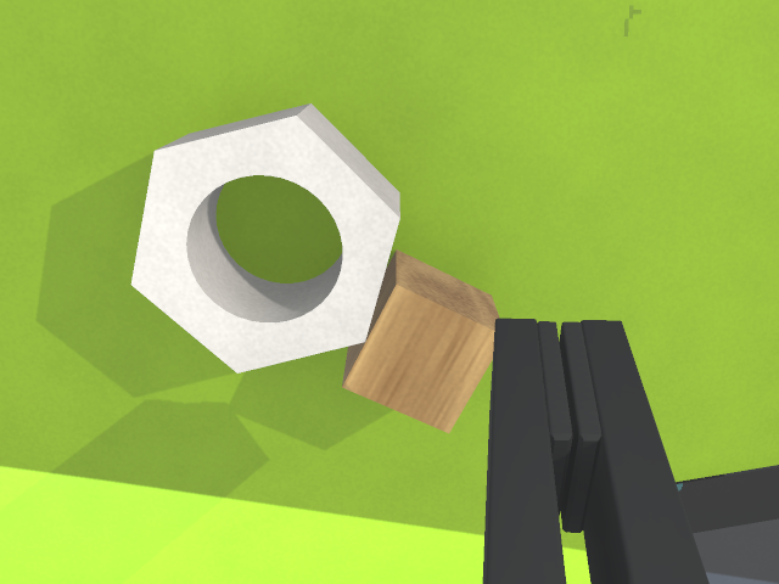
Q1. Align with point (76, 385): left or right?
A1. left

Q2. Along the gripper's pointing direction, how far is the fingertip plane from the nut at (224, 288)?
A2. 0.029 meters

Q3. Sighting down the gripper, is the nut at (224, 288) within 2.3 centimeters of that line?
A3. no

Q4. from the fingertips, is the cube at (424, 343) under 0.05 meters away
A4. yes

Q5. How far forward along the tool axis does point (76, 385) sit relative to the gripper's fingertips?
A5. 0.032 meters

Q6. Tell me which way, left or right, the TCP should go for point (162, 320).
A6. left

